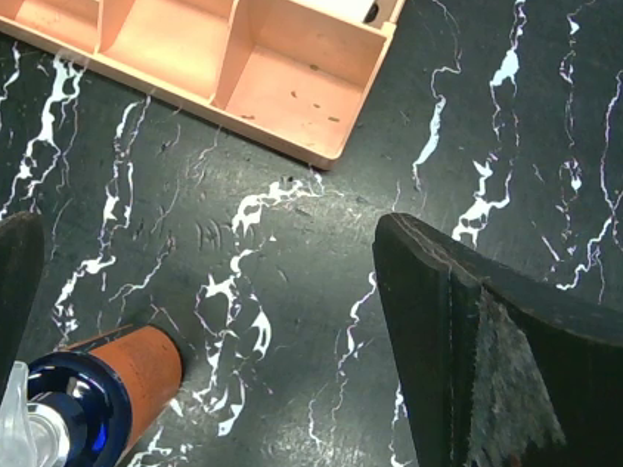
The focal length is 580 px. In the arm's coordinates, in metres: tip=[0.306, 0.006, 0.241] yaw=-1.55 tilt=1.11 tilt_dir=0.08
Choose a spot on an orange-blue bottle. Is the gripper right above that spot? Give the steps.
Orange-blue bottle: at (99, 396)
Going straight down, the gripper lands at: (256, 262)
Error right in the picture ≈ -0.056 m
Error up in the picture ≈ -0.059 m
Picture right, in the arm's axes = (cos(yaw), sin(yaw)) = (cos(-1.55), sin(-1.55)) = (0.021, -1.000)
Picture up, in the arm's axes = (-sin(yaw), cos(yaw)) = (1.000, 0.021)
Move = error right × picture right + error up × picture up = -0.056 × (0.021, -1.000) + (-0.059) × (1.000, 0.021) = (-0.060, 0.055) m
Target = tip + move = (0.306, 0.006) + (-0.060, 0.055) = (0.246, 0.061) m
Distance to move = √((-0.060)² + 0.055²) = 0.081 m
Lined up (within 0.02 m)? 0.081 ≥ 0.02, so no
